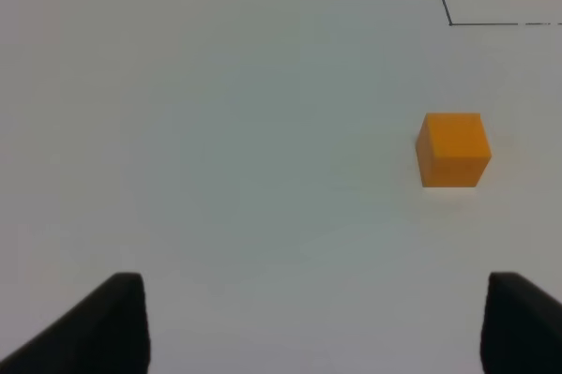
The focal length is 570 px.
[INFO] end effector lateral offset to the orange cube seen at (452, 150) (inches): 3.8 right
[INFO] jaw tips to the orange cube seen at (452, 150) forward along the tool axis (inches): 9.7
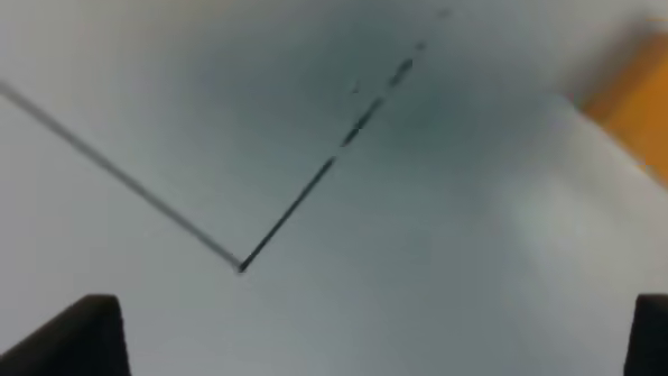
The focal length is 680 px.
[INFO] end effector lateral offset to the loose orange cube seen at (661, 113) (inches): 3.7 right
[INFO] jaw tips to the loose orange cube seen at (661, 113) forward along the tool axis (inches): 4.3
